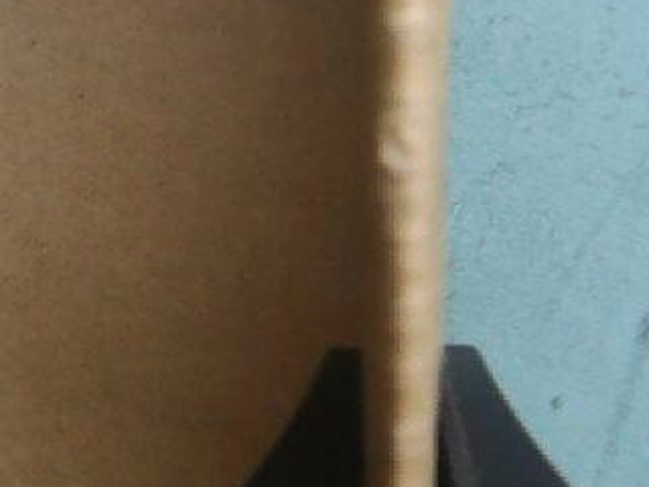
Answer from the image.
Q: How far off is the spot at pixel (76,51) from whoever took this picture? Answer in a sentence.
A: The depth of the spot at pixel (76,51) is 158 mm.
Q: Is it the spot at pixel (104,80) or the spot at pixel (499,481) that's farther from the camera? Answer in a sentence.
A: Of the spot at pixel (104,80) and the spot at pixel (499,481), the camera is farther from the spot at pixel (104,80).
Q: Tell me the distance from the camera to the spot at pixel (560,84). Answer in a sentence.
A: From where the picture was taken, the spot at pixel (560,84) is about 320 mm away.
